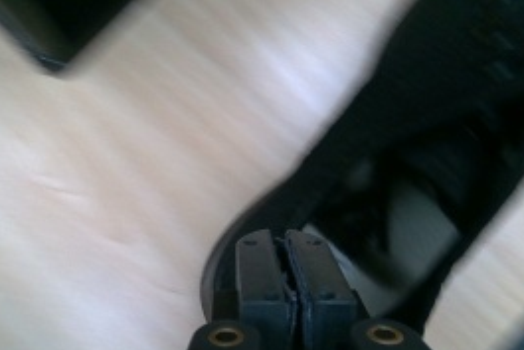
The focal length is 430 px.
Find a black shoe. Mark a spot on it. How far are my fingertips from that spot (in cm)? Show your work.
Where the fingertips would meet: at (276, 260), depth ~ 11.2 cm
Black shoe: at (408, 176), depth ~ 22.5 cm
Forward = object depth - fingertip depth = 22.5 - 11.2 = 11.3 cm
Right of the fingertips ~ 7.8 cm
Down from the fingertips ~ -3.7 cm
Straight-line distance = sqrt(forward**2 + right**2 + down**2) = sqrt(11.3**2 + 7.8**2 + (-3.7)**2) = 14.2 cm
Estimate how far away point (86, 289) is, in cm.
22.0
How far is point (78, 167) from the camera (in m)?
0.223
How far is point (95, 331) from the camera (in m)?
0.220
